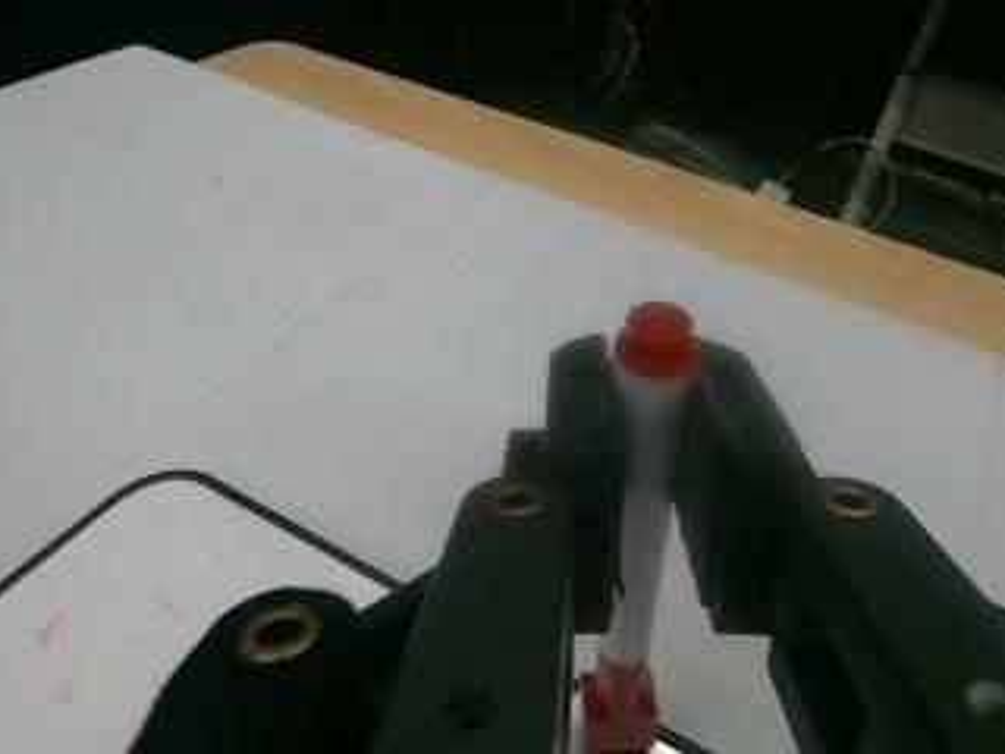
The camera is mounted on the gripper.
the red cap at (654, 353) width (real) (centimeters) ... 1.0
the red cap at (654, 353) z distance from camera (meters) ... 0.089
